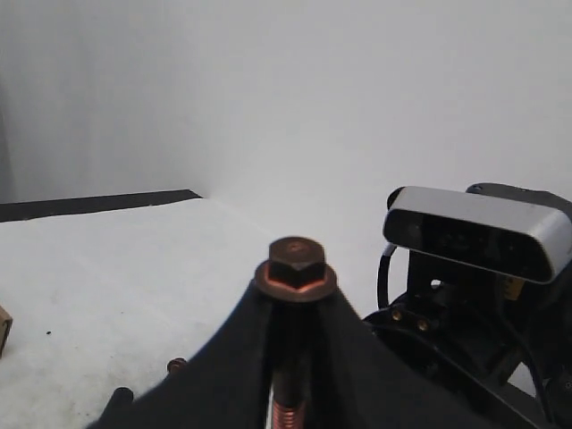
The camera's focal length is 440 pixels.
**Question:** How wide should I open the fingers to get around the rusty bolt @ (297, 258)?
**Answer:** 14 mm

**Question:** From the camera, how far is the rusty bolt @ (297, 258)?
**Answer:** 107 mm

